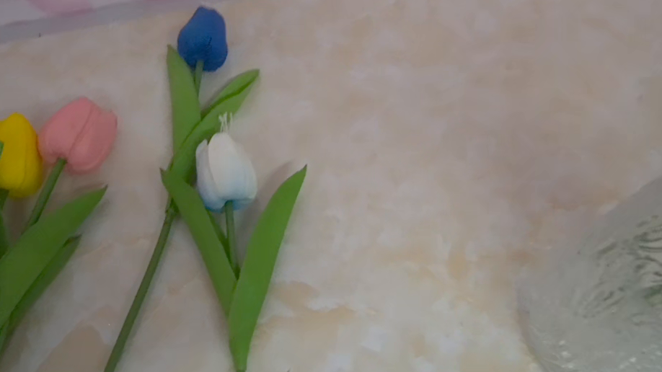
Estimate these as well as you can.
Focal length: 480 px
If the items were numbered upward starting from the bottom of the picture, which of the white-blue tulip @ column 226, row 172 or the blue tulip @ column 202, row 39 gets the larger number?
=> the blue tulip
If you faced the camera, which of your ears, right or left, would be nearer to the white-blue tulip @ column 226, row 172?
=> right
